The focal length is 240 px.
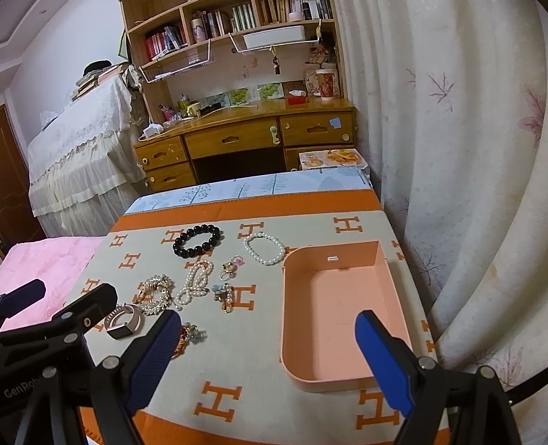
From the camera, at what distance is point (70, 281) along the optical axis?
0.619m

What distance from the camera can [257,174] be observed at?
4.187 feet

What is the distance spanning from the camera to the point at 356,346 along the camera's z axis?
23.7 centimetres

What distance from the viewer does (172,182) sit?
4.301 ft

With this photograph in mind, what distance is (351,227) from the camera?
0.407 meters

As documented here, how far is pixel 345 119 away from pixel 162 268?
3.162ft

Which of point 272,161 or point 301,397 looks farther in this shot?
point 272,161

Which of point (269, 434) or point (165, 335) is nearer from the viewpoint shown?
point (165, 335)

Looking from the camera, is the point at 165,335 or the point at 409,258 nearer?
the point at 165,335

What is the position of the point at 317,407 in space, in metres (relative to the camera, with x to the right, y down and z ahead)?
(0.045, 0.185, 0.190)

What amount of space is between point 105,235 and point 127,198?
0.455 m

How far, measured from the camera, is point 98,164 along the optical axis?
3.844 feet

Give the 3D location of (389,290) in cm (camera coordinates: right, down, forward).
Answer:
(13.8, 7.8, 25.6)

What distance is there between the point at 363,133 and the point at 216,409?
109.6 centimetres

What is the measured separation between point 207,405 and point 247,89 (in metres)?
1.656

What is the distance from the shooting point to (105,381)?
0.175 ft

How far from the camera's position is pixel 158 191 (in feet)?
4.488

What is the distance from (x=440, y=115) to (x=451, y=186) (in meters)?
0.121

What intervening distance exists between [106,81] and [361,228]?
1.680 m

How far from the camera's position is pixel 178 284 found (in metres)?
0.364

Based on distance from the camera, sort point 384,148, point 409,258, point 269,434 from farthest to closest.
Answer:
point 384,148
point 409,258
point 269,434

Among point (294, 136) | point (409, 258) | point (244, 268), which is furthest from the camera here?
point (294, 136)

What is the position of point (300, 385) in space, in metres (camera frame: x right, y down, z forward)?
(0.027, 0.157, 0.196)
